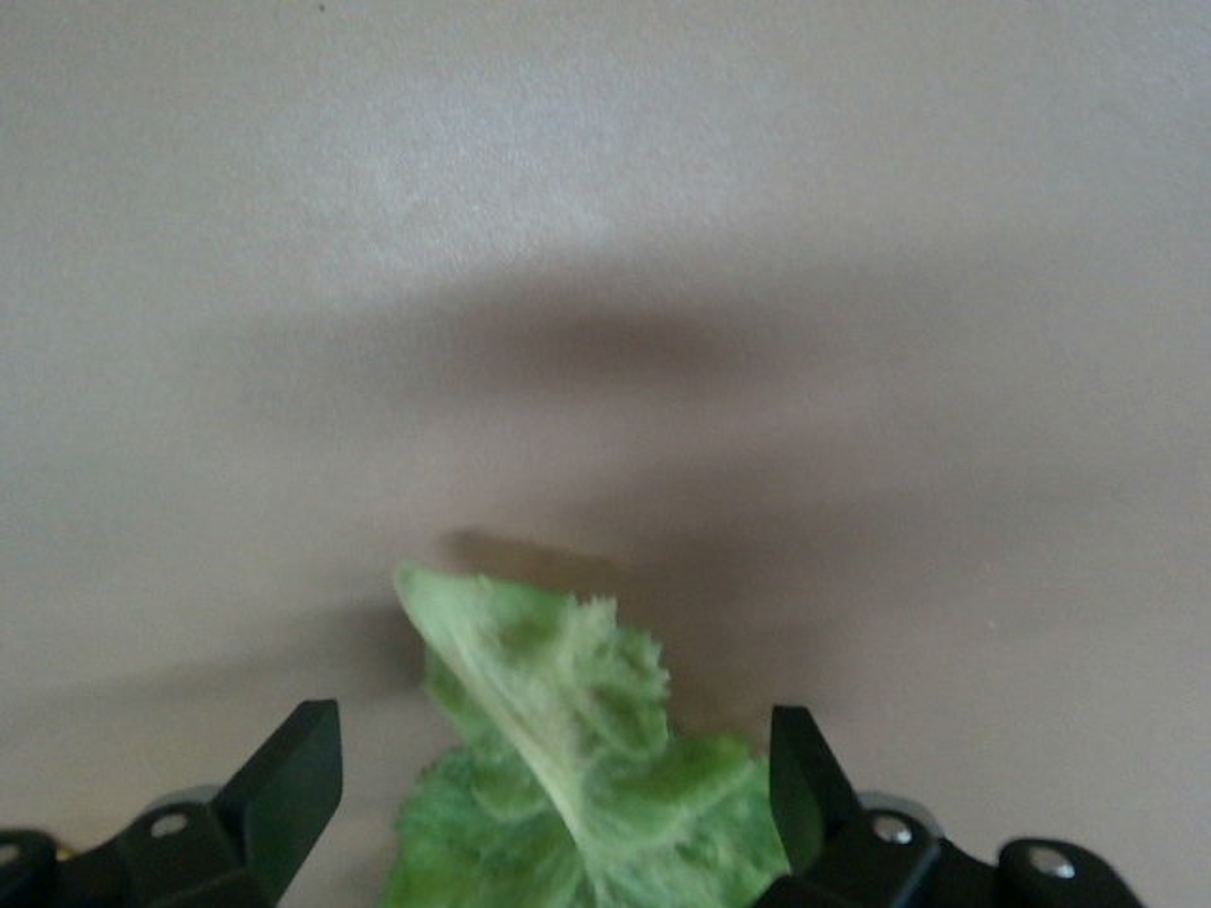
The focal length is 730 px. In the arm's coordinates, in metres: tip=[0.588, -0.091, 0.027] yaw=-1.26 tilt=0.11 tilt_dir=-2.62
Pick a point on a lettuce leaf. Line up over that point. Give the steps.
Lettuce leaf: at (570, 803)
Where the gripper would land: (562, 703)
Offset right in the picture ≈ 0.001 m
Offset up in the picture ≈ -0.029 m
Picture right, in the arm's axes = (cos(yaw), sin(yaw)) = (cos(-1.26), sin(-1.26)) = (0.306, -0.952)
Picture up, in the arm's axes = (-sin(yaw), cos(yaw)) = (0.952, 0.306)
Move = offset right · picture right + offset up · picture up = 0.001 · (0.306, -0.952) + (-0.029) · (0.952, 0.306) = (-0.027, -0.010) m
New position = tip + move = (0.588, -0.091) + (-0.027, -0.010) = (0.561, -0.101) m
Distance to move = √((-0.027)² + (-0.010)²) = 0.029 m
Already lined up (within 0.02 m)? 0.029 ≥ 0.02, so no
